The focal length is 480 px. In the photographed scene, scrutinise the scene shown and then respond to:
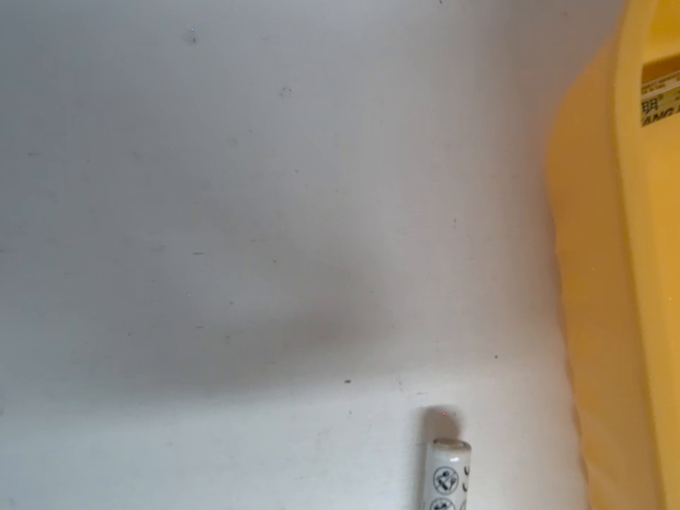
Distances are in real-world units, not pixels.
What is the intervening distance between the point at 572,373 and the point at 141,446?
0.14 metres

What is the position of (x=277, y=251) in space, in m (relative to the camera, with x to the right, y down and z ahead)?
(-0.017, 0.000, 0.153)

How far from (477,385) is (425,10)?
11.4 centimetres

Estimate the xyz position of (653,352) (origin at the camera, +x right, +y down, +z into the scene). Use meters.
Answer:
(0.062, 0.018, 0.083)

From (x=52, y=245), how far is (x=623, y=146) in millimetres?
151

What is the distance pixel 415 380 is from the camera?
0.15 meters

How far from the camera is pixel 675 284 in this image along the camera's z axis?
145 millimetres

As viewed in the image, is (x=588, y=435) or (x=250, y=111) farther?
(x=250, y=111)

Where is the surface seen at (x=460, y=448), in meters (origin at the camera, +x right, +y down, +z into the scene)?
(0.037, 0.055, 0.137)

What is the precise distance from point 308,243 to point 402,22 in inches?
2.81

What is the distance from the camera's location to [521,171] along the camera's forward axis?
152mm

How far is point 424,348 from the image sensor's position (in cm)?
14.9

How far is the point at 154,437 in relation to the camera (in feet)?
0.49

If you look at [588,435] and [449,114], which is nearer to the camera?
[588,435]

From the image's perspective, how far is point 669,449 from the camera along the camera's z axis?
0.268 feet

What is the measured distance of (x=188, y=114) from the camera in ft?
0.51

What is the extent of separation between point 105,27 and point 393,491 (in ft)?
0.50

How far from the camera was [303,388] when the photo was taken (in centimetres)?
15.0

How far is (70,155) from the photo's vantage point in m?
0.16

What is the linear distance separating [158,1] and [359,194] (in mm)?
75
